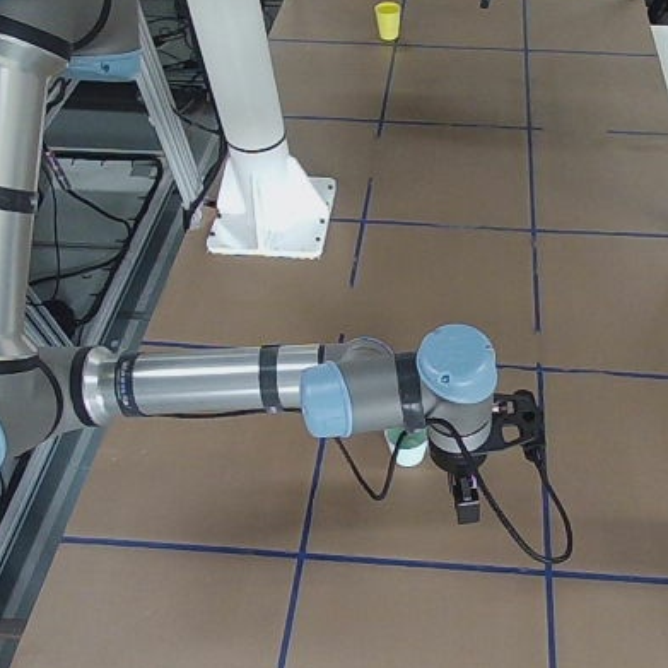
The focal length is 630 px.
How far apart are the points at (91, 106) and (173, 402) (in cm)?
322.8
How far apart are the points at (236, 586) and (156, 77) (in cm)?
95.3
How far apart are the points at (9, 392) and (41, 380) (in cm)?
7.3
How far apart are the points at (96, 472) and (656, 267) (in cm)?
120.5
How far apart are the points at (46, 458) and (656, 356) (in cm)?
177.4
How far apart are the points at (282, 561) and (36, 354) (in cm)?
53.1
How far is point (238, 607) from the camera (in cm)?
97.7
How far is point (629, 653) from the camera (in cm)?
93.8
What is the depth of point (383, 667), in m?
0.930
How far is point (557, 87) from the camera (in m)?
1.812
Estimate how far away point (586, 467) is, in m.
1.117
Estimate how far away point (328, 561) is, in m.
1.019
